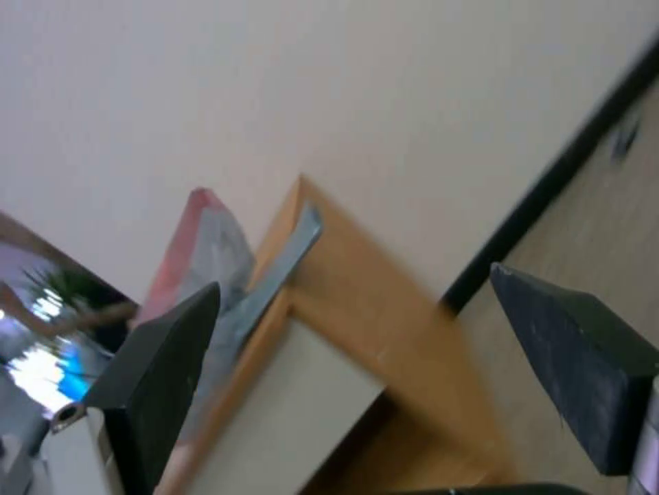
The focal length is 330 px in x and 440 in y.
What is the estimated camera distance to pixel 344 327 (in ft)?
1.475

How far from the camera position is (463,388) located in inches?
23.89

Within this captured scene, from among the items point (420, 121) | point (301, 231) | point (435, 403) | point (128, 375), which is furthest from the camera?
point (420, 121)

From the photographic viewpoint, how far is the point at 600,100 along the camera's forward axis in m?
0.634

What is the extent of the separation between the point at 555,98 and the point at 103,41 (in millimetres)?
820

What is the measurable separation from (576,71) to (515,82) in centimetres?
11.5

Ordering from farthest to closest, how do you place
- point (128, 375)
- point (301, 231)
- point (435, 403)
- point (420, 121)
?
point (420, 121)
point (435, 403)
point (301, 231)
point (128, 375)

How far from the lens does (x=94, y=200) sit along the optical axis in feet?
2.166

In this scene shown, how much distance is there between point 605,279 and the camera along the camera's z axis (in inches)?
21.70

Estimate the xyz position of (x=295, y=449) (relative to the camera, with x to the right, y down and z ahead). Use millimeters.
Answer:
(-50, 212, 464)

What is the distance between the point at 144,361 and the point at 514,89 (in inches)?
27.82

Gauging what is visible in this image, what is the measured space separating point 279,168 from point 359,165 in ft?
0.517

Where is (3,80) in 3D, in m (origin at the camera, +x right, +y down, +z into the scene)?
(-0.572, -0.218, 0.573)

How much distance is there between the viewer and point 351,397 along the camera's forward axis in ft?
1.438

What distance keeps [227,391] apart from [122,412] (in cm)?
36.2

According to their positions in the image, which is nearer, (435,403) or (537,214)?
(435,403)

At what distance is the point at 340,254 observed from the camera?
576 mm

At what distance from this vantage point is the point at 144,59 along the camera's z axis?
0.575 meters

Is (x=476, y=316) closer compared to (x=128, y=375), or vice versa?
(x=128, y=375)

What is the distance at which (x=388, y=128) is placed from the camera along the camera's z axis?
635mm

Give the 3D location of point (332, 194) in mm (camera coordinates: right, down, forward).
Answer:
(2, -82, 677)

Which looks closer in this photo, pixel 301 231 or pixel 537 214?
pixel 301 231

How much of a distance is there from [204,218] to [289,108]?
0.941 feet
